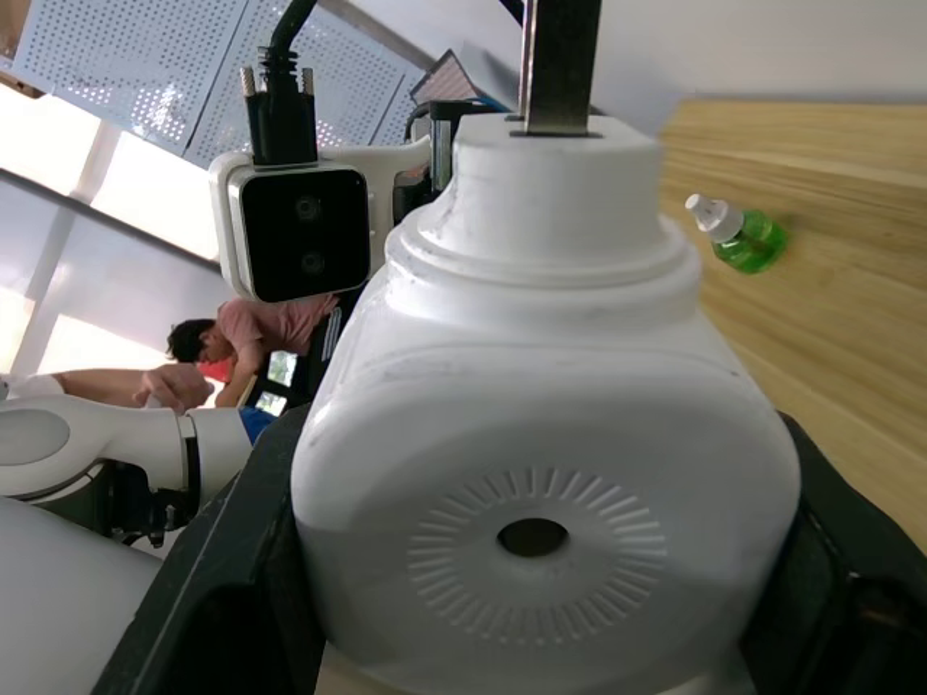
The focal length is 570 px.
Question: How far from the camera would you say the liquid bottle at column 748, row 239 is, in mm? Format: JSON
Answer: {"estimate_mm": 460}

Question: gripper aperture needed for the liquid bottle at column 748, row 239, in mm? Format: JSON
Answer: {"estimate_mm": 40}

